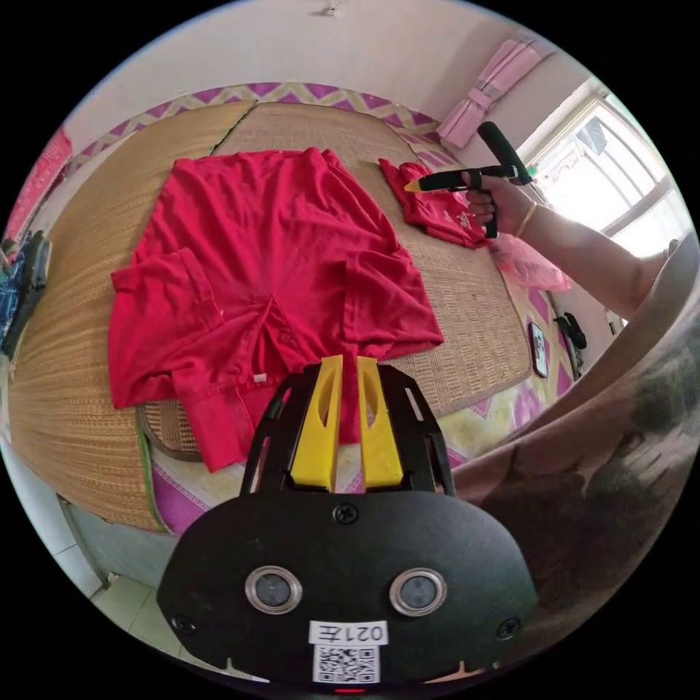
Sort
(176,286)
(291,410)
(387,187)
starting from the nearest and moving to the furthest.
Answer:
(291,410) < (176,286) < (387,187)

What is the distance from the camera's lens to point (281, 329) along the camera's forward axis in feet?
0.865

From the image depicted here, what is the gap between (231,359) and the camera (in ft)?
0.745

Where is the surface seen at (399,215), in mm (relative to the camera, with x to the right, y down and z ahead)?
(107, -343, 425)

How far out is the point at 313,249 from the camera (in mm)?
308

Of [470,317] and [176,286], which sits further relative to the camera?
[470,317]

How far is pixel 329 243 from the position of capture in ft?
1.044

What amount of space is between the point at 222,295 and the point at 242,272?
4.7 centimetres

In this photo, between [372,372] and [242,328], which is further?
[242,328]

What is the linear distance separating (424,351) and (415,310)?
0.071 metres

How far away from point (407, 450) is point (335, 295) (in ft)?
0.881

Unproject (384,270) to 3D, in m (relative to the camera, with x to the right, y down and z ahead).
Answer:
(0.049, -0.142, 0.321)

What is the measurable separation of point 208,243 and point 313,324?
22.9 centimetres

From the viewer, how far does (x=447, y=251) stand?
1.447ft

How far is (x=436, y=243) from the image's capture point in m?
0.436

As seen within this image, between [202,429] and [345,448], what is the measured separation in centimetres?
18.6

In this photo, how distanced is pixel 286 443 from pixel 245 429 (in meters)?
0.190

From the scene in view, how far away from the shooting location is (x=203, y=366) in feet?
0.711

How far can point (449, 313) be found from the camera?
385 millimetres

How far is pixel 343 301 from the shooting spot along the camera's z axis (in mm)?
303

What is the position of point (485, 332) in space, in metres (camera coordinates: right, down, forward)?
(0.296, -0.054, 0.411)

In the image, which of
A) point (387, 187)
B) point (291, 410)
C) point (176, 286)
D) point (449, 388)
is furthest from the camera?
point (387, 187)

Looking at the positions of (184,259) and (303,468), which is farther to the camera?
(184,259)
